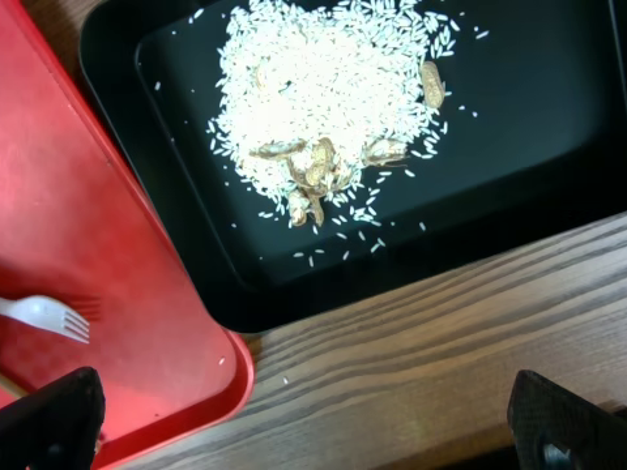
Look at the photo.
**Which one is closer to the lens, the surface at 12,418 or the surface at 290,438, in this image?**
The surface at 12,418.

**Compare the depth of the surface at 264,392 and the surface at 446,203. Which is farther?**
The surface at 264,392.

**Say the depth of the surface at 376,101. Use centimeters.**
23.6 cm.

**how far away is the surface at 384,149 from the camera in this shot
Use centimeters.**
24.4 cm.

